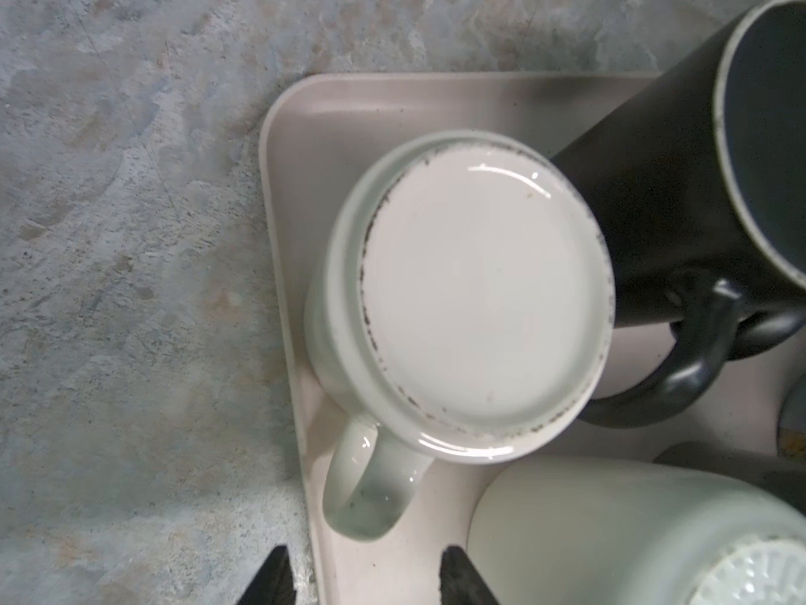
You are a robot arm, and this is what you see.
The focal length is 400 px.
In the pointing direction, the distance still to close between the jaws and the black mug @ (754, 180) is 4.3 centimeters.
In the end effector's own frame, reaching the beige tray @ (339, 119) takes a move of 0.9 centimeters left, 9.1 centimeters up and 13.7 centimeters forward.
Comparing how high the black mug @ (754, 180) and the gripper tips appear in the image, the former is higher.
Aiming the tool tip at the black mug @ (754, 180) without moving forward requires 9.9 centimeters right and 7.7 centimeters up.
